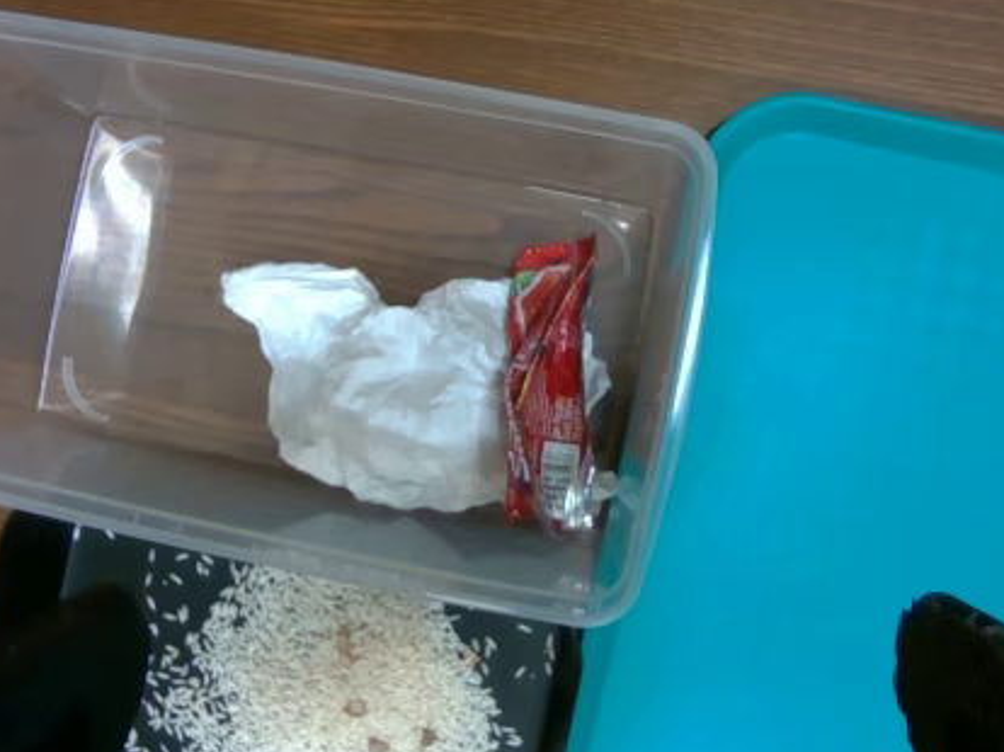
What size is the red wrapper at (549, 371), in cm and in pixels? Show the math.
Real size ≈ 12.8 cm
Opposite edges: (549, 246), (549, 530)
Size in pixels = 530 − 246 = 284 px
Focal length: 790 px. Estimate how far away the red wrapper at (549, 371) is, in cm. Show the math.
Depth = focal length × real size ÷ size in pixels = 790 × 12.8 ÷ 284 = 35.6 cm
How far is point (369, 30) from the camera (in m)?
0.394
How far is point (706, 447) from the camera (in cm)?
37.5
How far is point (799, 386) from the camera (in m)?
0.373
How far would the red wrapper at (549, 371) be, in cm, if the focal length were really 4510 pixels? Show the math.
Depth = focal length × real size ÷ size in pixels = 4510 × 12.8 ÷ 284 = 203.3 cm
